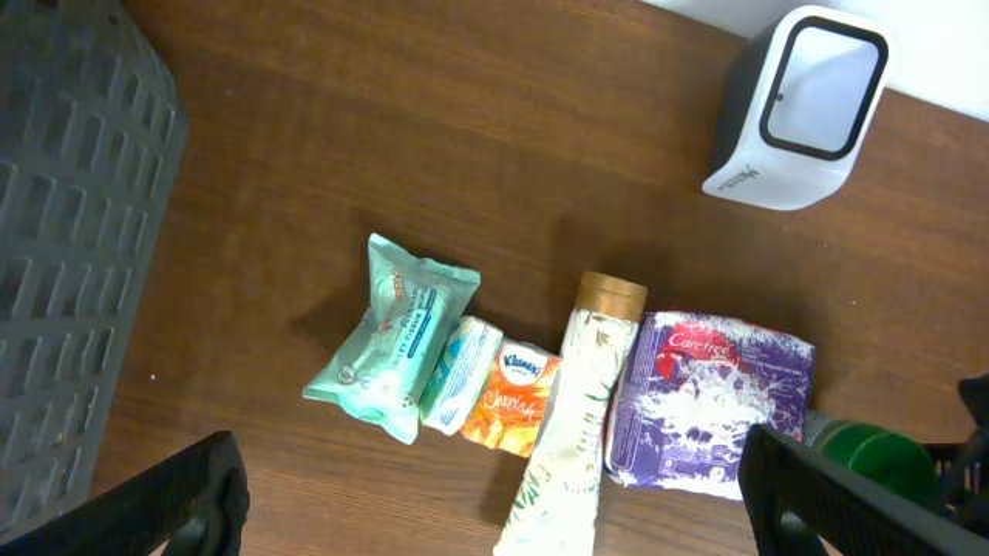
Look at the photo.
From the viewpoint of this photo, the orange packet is 35 cm away.
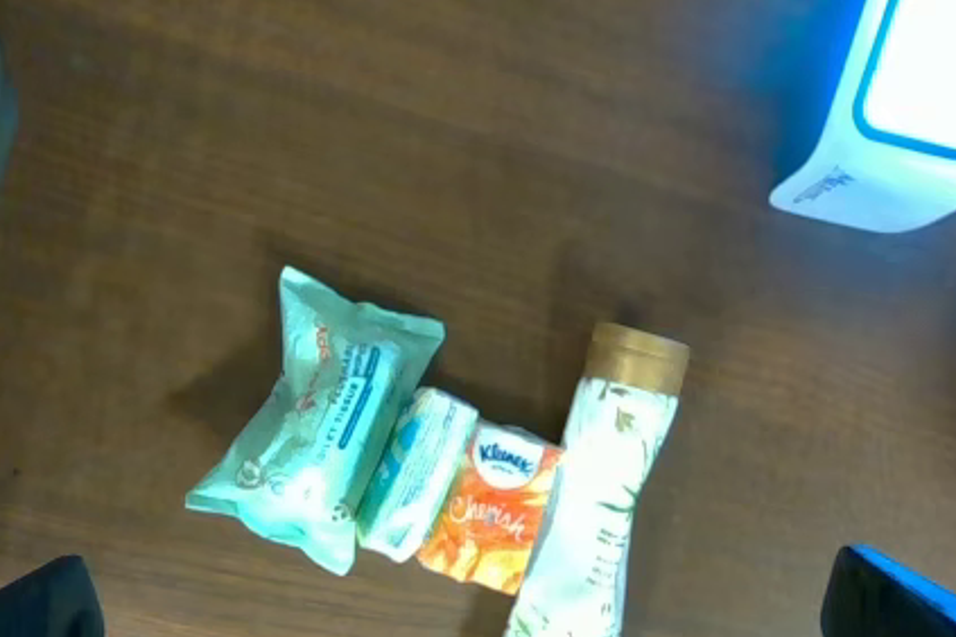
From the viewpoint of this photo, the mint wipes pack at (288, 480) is 32 cm away.
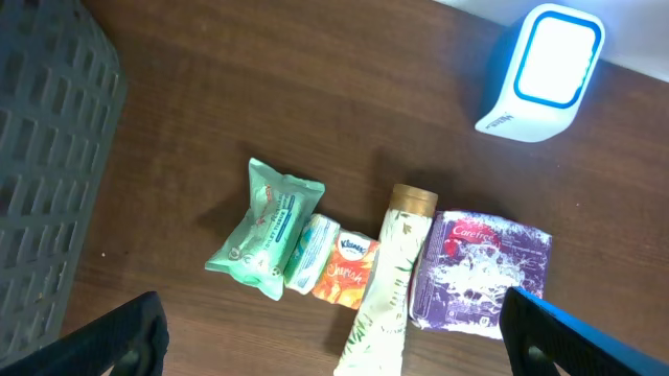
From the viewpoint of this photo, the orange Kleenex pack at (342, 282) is 35 cm away.
